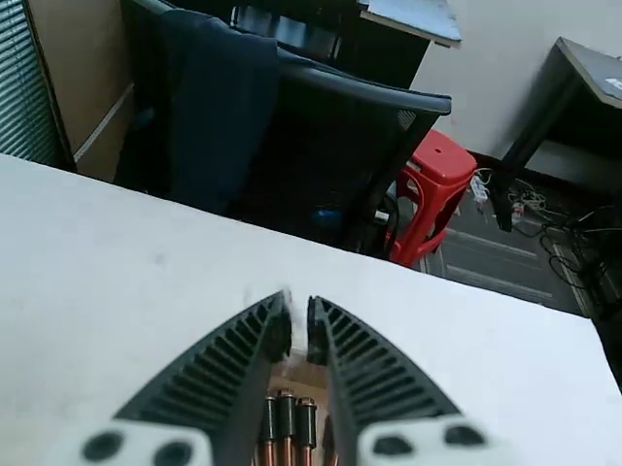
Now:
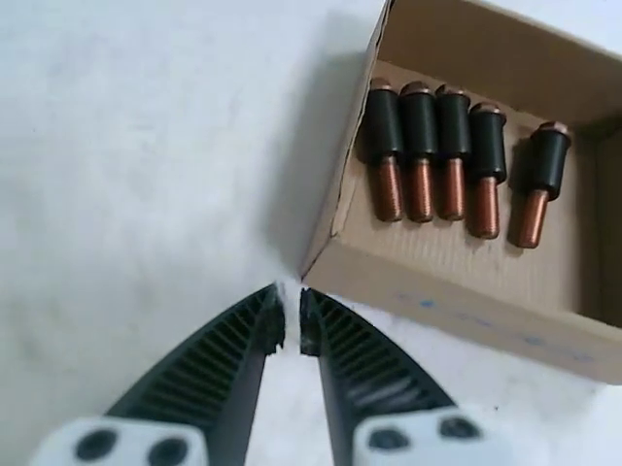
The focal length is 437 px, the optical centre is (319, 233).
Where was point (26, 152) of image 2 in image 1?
[30, 447]
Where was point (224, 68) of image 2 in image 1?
[146, 365]
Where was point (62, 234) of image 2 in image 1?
out of view
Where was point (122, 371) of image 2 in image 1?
out of view
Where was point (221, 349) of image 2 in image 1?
on the gripper
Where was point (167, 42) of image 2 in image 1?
[112, 354]
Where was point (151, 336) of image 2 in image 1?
out of view
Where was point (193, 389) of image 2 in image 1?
on the gripper
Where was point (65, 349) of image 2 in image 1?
out of view
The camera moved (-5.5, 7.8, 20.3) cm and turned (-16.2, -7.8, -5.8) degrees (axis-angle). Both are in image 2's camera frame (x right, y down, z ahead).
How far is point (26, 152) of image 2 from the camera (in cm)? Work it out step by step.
In image 1: (30, 447)
Lens distortion: small
Without the rotation = (30, 447) rotated by (16.2, 7.8, 5.8) degrees = (116, 277)
Parallax in y = 277 - 152 = 125 px
Pixels from centre = 277 - 233 = 44 px
Depth = (focal length × move down - pixels from centre × move ahead) / parallax = (437 × 7.8 - 44 × 20.3) / 125 = (3408.6 - 893.2) / 125 = 2515.4 / 125 = 20.1 cm
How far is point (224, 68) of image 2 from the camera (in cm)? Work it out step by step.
In image 1: (146, 365)
Lens distortion: small
Without the rotation = (146, 365) rotated by (16.2, 7.8, 5.8) degrees = (212, 221)
Parallax in y = 221 - 68 = 153 px
Pixels from centre = 221 - 233 = -12 px
Depth = (focal length × move down - pixels from centre × move ahead) / parallax = (437 × 7.8 - (-12) × 20.3) / 153 = (3408.6 - (-243.6)) / 153 = 3652.2 / 153 = 23.9 cm
